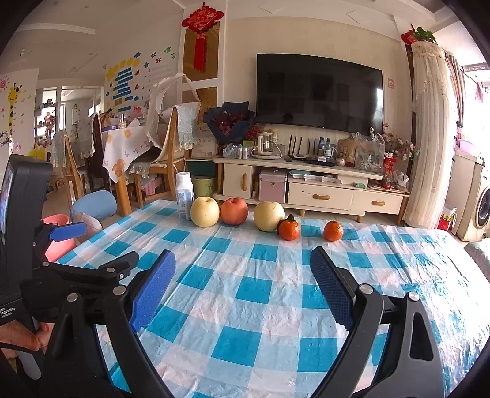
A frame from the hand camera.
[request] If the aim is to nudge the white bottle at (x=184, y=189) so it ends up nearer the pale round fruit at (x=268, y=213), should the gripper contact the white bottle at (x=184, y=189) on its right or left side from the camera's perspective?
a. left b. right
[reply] a
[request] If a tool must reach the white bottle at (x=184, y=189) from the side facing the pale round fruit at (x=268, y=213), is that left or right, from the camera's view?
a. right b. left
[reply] a
